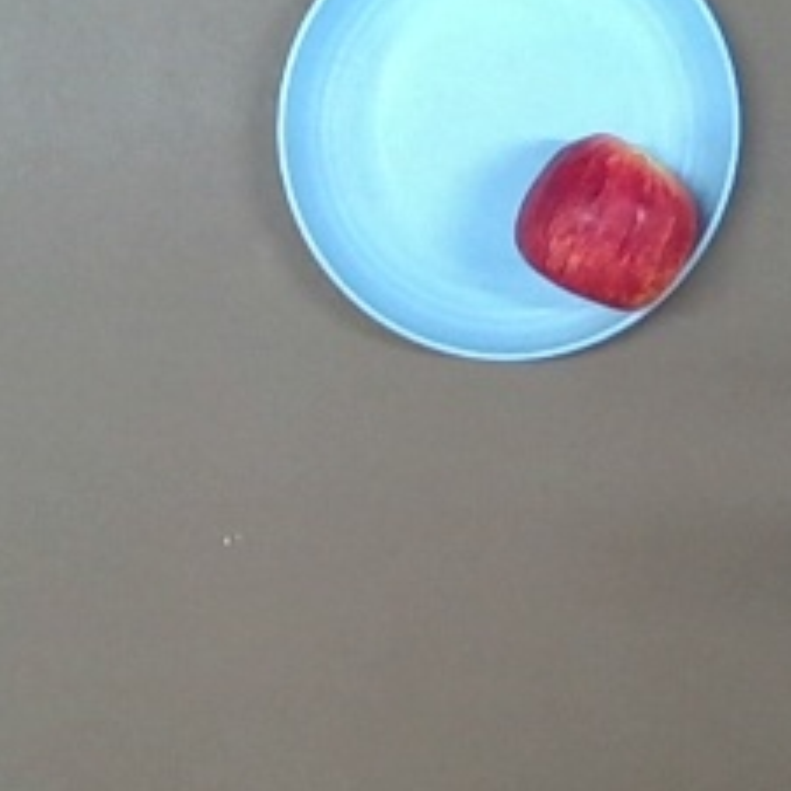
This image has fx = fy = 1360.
(1) Measure the width of the apple at pixel (610, 215) from the image.
(A) 7.6 cm (B) 14.1 cm
Solution: A
(2) What is the distance between the blue plate at pixel (435, 117) and the apple at pixel (610, 215), measured point to point?
(A) 40.4 cm (B) 9.6 cm (C) 25.1 cm (D) 15.5 cm
Solution: B
